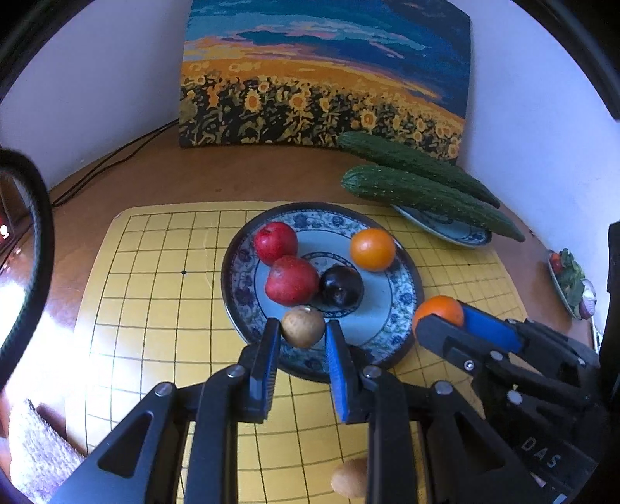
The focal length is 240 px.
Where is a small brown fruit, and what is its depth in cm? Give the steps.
Pixel: (303, 326)
Edges: (281, 327), (325, 327)
Size in pixels = 325 - 281 = 44 px
True size ≈ 2.1 cm
Depth = focal length · true size / size in pixels = 240 · 2.1 / 44 = 11.5 cm
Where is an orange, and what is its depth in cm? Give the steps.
Pixel: (372, 248)
Edges: (373, 228), (373, 272)
Size in pixels = 272 - 228 = 44 px
True size ≈ 3.2 cm
Depth = focal length · true size / size in pixels = 240 · 3.2 / 44 = 17.5 cm
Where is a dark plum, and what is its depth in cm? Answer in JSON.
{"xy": [341, 285], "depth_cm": 14.4}
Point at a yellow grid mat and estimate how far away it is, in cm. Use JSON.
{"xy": [154, 310], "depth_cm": 13.9}
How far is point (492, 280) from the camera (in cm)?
21.3
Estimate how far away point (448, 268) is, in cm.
20.9
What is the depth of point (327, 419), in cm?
11.8
